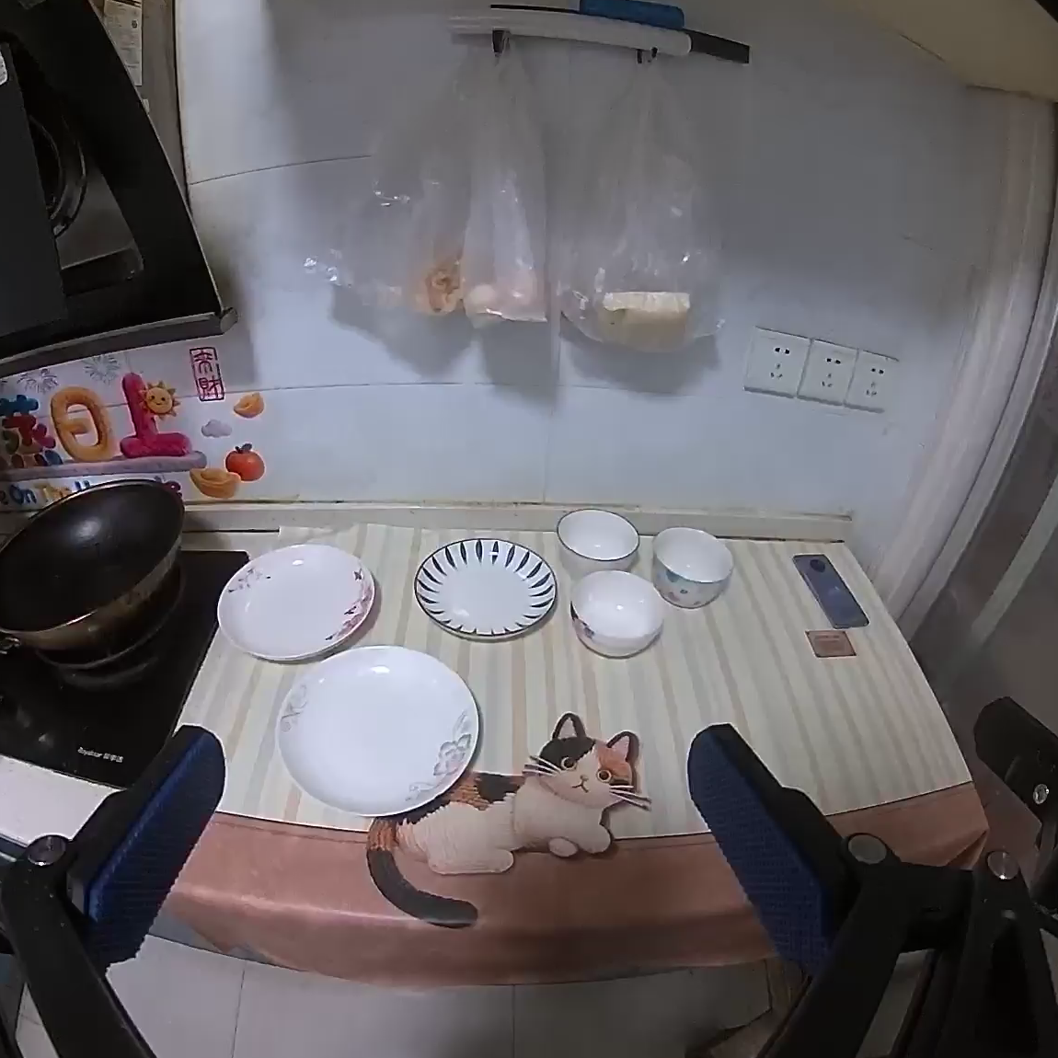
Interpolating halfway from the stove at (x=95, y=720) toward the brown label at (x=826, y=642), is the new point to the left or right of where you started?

right

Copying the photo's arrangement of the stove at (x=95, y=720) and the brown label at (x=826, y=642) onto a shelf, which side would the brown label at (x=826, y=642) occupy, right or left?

right

